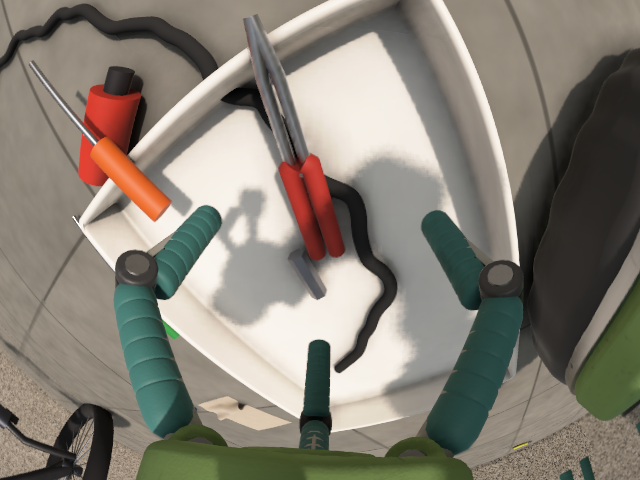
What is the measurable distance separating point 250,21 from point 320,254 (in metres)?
0.210

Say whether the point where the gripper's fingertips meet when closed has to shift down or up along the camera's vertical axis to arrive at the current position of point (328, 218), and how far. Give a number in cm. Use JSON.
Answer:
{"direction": "up", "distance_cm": 3.4}

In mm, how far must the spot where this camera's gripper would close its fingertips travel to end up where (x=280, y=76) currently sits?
118

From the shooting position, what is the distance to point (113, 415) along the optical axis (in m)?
0.929

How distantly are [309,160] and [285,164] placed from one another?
0.018 m

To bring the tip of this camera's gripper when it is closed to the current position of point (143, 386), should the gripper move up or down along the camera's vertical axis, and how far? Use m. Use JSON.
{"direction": "down", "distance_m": 0.019}

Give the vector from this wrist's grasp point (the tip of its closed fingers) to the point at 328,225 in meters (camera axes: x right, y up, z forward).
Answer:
(0.007, 0.028, 0.107)

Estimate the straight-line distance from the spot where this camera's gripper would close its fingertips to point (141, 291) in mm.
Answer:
83

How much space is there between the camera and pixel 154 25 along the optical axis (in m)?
0.155

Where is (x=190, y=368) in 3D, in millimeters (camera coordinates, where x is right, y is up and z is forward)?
(-266, -264, 469)

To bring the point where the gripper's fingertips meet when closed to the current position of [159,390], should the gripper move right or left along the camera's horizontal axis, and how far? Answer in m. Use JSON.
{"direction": "left", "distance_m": 0.037}

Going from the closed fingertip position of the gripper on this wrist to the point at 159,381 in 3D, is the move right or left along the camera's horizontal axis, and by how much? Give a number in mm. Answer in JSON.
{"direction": "left", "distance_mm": 37}

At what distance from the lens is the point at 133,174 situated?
0.164 m

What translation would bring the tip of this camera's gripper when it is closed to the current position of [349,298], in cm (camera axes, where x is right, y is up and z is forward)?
(3.6, -5.6, 19.4)

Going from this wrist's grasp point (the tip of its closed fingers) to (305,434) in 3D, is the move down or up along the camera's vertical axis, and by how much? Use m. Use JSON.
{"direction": "down", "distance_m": 0.075}

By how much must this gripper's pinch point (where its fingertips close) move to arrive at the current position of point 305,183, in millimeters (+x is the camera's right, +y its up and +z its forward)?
(-11, 59, 76)

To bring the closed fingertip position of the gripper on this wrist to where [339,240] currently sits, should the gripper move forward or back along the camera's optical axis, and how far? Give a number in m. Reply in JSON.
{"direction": "forward", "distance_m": 0.126}

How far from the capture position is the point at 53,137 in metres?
0.221

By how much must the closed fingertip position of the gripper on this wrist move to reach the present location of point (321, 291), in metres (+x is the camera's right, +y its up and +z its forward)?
(0.002, -0.042, 0.167)

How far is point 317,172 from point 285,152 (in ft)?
0.092
